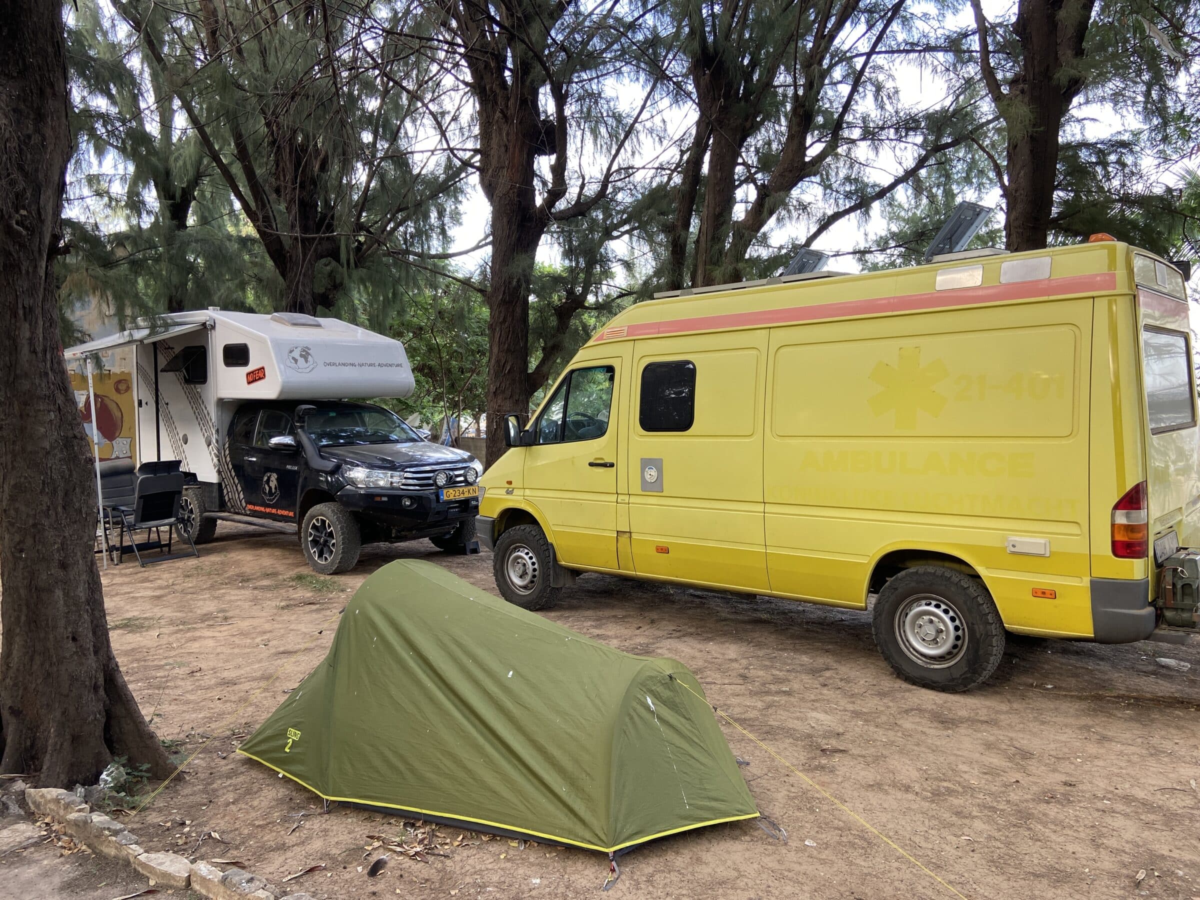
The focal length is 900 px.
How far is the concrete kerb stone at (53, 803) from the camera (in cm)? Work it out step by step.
Endpoints: (28, 788), (85, 813)
Physical size ≈ 27.1 cm
Size in the image = sqrt((85 - 28)^2 + (813 - 788)^2) = 62 px
Depth = focal length * physical size / size in the image = 900 * 27.1 / 62 = 393.4 cm
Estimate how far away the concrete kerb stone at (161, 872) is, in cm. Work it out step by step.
Endpoints: (132, 862), (190, 876)
Physical size ≈ 22.7 cm
Size in the image = sqrt((190 - 132)^2 + (876 - 862)^2) = 60 px
Depth = focal length * physical size / size in the image = 900 * 22.7 / 60 = 340.5 cm
